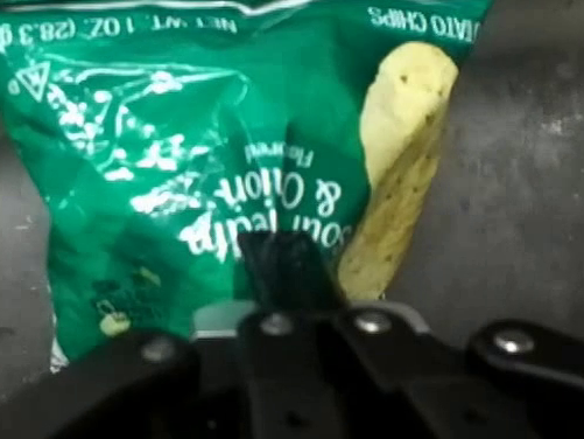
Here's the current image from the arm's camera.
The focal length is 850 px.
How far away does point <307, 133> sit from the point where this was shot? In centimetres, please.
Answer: Maybe 15.9 centimetres.
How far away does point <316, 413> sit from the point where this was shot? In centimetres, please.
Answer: Maybe 9.9 centimetres.
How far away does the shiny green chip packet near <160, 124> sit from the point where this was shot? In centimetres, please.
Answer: Maybe 15.5 centimetres.
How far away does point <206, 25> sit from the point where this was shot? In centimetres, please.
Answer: Maybe 16.6 centimetres.
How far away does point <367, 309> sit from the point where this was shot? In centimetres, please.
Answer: Maybe 13.6 centimetres.
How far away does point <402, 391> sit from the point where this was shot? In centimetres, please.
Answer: Maybe 10.8 centimetres.
